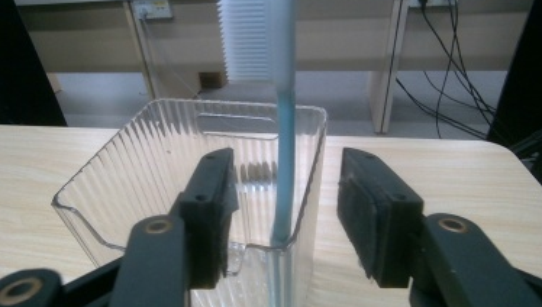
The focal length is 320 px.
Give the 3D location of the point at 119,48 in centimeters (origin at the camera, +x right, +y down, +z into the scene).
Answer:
(-72.9, -50.5, 147.9)

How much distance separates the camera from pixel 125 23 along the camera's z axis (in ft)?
4.618

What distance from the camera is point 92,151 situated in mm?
367

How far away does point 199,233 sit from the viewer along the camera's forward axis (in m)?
0.072

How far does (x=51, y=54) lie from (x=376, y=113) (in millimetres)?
1662

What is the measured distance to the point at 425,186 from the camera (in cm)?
28.8

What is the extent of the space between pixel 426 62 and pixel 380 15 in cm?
29.1

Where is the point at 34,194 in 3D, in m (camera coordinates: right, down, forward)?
(-0.237, 0.041, 0.303)

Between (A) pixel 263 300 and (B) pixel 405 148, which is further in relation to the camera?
(B) pixel 405 148

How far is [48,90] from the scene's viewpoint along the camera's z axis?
116.6 centimetres

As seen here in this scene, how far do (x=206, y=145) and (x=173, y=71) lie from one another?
1.455 m

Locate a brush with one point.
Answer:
[281, 123]

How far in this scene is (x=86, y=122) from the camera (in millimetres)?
1859

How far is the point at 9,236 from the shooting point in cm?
25.9

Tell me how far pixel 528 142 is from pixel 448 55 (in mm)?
462

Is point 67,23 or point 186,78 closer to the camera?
point 67,23

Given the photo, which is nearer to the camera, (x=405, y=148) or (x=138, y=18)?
(x=405, y=148)

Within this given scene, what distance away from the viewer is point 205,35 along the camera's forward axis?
1402 mm
